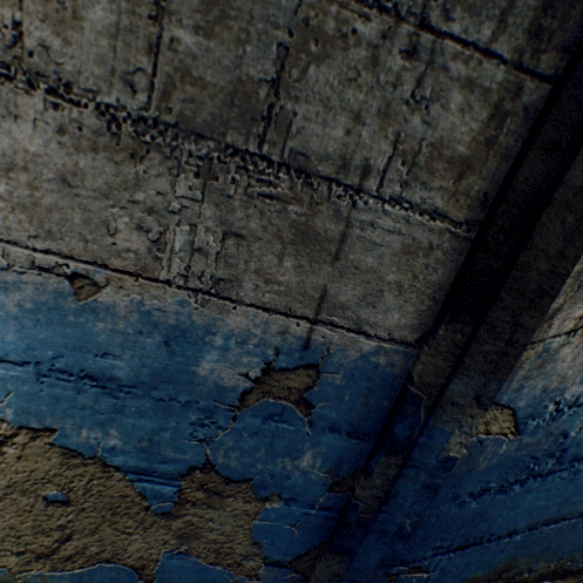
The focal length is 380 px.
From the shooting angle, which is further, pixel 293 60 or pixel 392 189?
pixel 392 189

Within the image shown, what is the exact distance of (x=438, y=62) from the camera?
0.76 meters

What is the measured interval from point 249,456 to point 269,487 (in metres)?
0.14

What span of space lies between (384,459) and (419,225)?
705 mm

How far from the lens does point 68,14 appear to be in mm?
718

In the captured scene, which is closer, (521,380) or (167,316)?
(167,316)

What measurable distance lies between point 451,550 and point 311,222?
1337 millimetres

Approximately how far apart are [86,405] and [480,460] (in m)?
1.21

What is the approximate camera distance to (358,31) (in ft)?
2.41

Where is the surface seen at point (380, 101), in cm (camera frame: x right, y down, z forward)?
(19, -40, 79)

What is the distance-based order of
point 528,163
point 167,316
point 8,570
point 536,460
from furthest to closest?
point 8,570
point 536,460
point 167,316
point 528,163

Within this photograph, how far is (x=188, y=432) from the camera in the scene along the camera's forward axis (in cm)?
110

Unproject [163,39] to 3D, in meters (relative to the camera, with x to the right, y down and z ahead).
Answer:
(-0.24, -0.48, 0.74)

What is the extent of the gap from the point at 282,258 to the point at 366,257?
208 millimetres

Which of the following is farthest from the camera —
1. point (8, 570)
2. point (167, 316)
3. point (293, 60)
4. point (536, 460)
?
point (8, 570)

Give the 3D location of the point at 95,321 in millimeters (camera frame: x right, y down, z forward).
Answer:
(-489, 77, 956)

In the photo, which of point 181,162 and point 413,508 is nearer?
point 181,162

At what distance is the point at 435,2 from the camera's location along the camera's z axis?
27.9 inches

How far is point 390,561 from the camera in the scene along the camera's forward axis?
131cm

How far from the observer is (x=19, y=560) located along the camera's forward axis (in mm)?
1268

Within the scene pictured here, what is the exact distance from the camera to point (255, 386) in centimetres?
105

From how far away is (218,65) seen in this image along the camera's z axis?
755 mm

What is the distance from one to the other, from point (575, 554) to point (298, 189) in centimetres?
174
